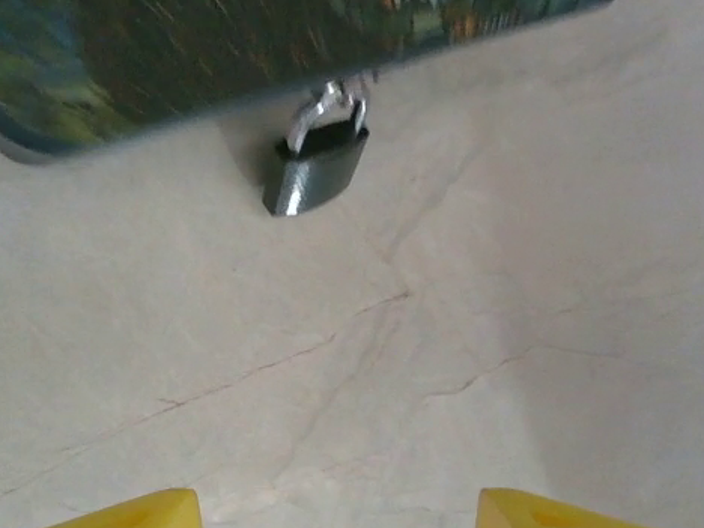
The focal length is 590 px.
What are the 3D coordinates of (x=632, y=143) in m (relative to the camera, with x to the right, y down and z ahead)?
(0.139, -0.060, 0.300)

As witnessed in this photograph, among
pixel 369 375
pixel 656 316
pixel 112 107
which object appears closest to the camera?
pixel 112 107

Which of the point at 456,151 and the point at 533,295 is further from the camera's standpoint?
the point at 533,295

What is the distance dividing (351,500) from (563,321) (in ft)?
0.438

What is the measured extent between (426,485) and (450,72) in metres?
0.170

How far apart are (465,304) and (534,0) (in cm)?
12.9

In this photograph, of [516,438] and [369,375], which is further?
[516,438]

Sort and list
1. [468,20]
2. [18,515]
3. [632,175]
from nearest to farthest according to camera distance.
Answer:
1. [468,20]
2. [18,515]
3. [632,175]

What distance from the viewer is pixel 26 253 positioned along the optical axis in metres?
0.164

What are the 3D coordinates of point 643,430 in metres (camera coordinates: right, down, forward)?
(0.163, 0.094, 0.329)

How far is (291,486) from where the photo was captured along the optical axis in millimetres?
215

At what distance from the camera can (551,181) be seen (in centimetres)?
27.3

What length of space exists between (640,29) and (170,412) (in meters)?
0.278

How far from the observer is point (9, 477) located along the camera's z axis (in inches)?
6.52

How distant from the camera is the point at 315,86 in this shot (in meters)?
0.127

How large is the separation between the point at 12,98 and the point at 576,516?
0.351ft

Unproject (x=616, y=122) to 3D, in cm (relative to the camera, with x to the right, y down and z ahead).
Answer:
(12.8, -6.8, 29.2)

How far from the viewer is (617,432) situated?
317 mm

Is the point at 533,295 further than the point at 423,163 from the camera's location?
Yes

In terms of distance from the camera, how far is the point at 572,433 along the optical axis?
0.298 metres

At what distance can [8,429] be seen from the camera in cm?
16.5

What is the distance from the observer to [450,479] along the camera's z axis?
256mm

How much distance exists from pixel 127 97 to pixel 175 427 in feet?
0.396
